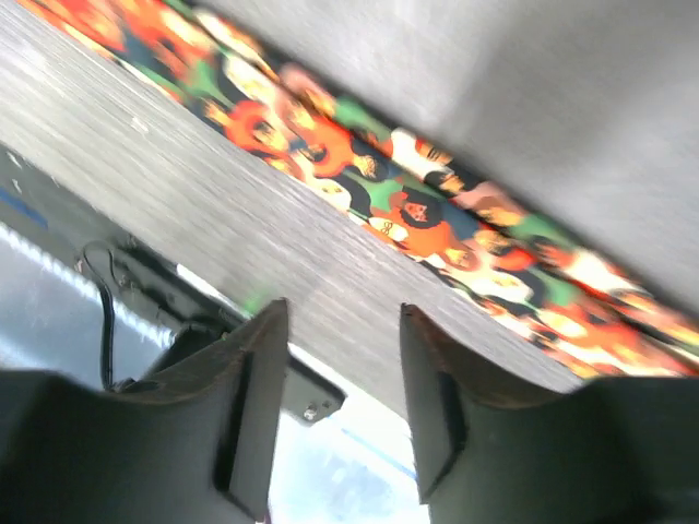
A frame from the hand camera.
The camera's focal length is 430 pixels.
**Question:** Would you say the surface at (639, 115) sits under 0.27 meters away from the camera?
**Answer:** yes

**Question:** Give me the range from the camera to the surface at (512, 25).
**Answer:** Close to 13.7 centimeters.

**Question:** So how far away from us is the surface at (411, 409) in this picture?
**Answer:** It's about 12.6 centimeters away.

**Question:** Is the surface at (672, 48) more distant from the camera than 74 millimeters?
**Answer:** yes

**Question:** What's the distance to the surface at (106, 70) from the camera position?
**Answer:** It's about 21.3 centimeters away.

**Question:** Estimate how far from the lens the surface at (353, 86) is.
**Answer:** I'd estimate 17.1 centimeters.

